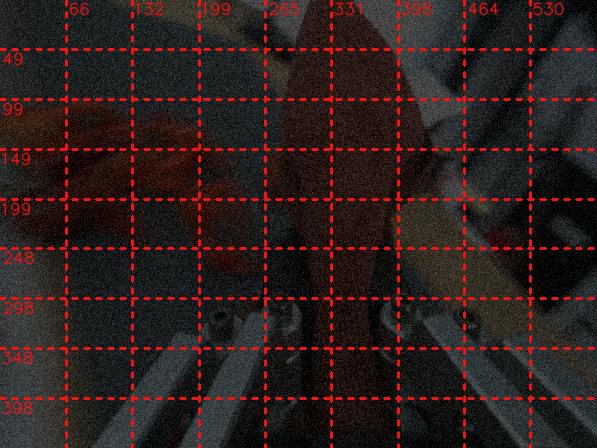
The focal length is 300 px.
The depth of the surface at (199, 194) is 11.8 inches.
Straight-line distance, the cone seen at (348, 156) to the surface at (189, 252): 8.2 inches.
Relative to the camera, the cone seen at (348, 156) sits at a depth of 4.5 inches.
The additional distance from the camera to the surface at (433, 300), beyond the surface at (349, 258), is 12.6 inches.
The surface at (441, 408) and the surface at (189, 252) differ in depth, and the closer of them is the surface at (441, 408).
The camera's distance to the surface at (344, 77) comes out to 5.0 inches.
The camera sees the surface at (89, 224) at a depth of 9.7 inches.
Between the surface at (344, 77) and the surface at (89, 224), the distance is 9.0 inches.
